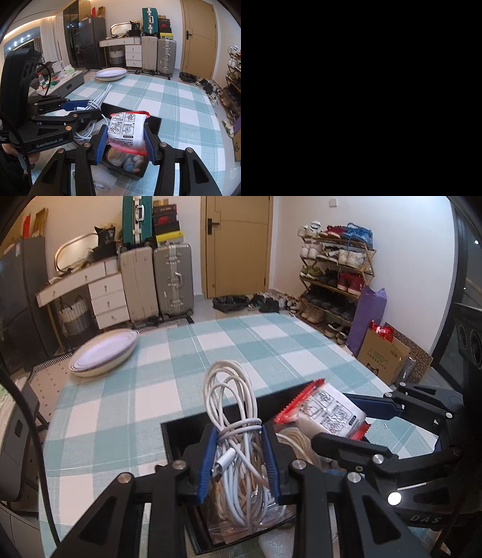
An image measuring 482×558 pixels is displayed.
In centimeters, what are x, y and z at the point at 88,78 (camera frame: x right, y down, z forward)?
(-74.4, -53.4, 174.9)

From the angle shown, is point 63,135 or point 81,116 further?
point 81,116

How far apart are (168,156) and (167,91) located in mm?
382

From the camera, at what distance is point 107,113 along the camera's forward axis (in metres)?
0.239

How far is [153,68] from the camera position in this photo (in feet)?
5.534

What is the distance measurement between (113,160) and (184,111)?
28.6 centimetres

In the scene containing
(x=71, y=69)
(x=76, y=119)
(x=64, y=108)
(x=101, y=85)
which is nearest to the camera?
(x=76, y=119)

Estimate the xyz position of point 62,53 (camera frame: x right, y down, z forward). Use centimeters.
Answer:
(-221.4, -182.1, 232.2)

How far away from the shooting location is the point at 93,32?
1563 millimetres

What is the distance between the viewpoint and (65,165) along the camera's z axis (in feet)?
0.172

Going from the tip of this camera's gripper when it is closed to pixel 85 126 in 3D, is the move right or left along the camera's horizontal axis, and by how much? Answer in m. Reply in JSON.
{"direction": "left", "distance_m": 0.067}

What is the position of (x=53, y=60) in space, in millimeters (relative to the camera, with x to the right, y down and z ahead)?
(-2701, -1684, 2423)

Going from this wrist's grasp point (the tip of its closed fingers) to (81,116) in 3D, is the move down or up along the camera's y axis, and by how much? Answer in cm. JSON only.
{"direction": "up", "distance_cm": 2.0}

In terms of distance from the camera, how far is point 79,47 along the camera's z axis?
6.697 ft

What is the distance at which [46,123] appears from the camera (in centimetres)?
7.9

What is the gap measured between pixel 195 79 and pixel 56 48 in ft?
13.492

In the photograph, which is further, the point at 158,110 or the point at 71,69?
the point at 71,69

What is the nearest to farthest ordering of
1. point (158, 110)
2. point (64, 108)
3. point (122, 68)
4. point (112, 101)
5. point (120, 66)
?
point (64, 108) < point (158, 110) < point (112, 101) < point (122, 68) < point (120, 66)

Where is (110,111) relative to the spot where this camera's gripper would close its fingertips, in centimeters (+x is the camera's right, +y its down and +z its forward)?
(-3.6, -2.0, 9.8)

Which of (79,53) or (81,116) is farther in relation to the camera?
(79,53)

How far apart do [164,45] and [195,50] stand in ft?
2.964

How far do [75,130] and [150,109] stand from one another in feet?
0.835

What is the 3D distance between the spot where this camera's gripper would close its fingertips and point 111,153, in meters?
0.069

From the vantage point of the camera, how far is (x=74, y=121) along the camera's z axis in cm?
10.3

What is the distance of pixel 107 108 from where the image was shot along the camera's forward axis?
0.227 metres

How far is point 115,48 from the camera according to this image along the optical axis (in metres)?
2.024

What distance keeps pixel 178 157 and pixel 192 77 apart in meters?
1.300
